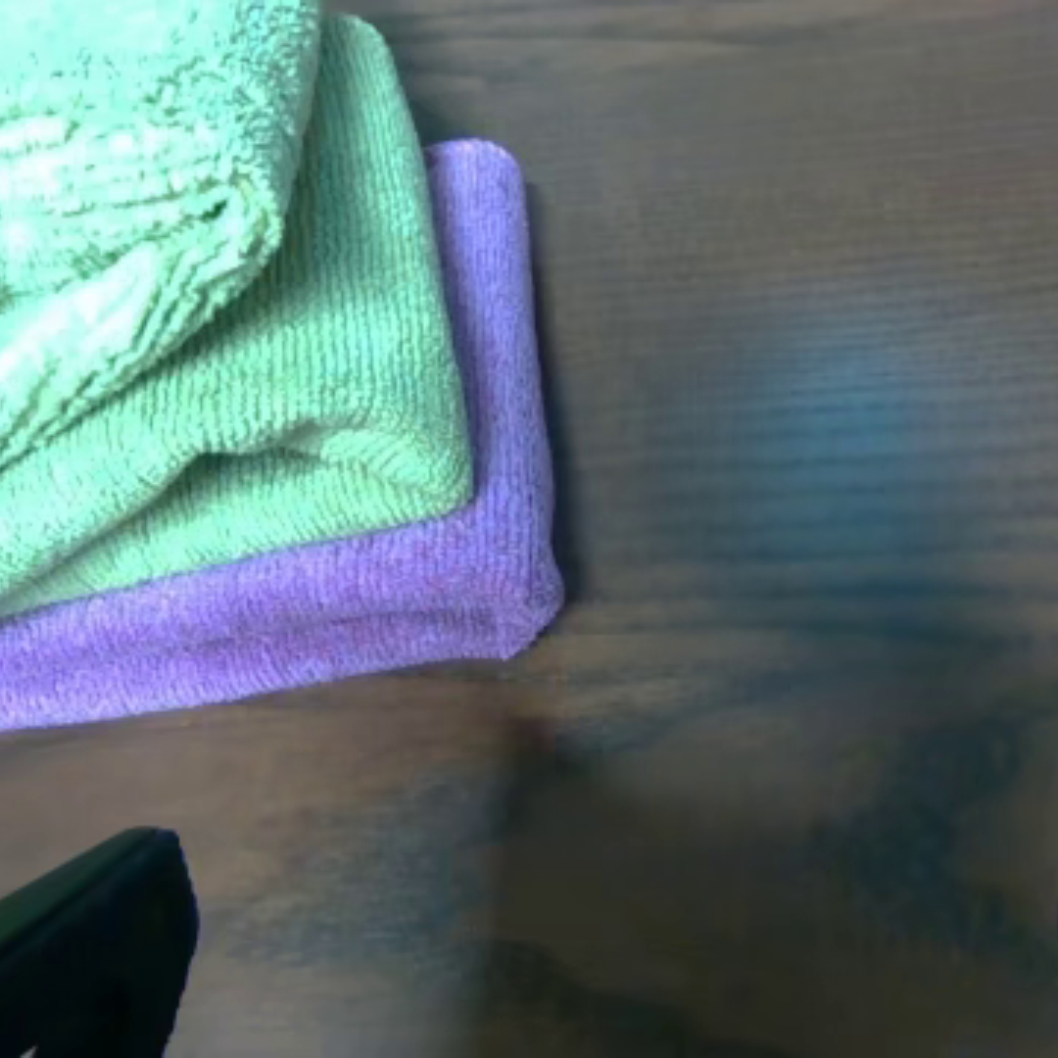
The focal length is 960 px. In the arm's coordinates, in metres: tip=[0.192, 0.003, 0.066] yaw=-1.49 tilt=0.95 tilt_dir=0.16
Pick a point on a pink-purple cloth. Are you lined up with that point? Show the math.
Pink-purple cloth: at (436, 589)
Where the gripper would land, going straight down: (652, 938)
Offset right in the picture ~ -0.036 m
Offset up in the picture ~ 0.055 m
Picture right, in the arm's axes = (cos(yaw), sin(yaw)) = (cos(-1.49), sin(-1.49)) = (0.081, -0.997)
Picture up, in the arm's axes = (-sin(yaw), cos(yaw)) = (0.997, 0.081)
Move = offset right * picture right + offset up * picture up = -0.036 * (0.081, -0.997) + 0.055 * (0.997, 0.081) = (0.052, 0.040) m
New position = tip + move = (0.192, 0.003) + (0.052, 0.040) = (0.244, 0.043) m
Distance to move = sqrt(0.052**2 + 0.040**2) = 0.066 m
Lined up (within 0.02 m)? 0.066 >= 0.02, so no
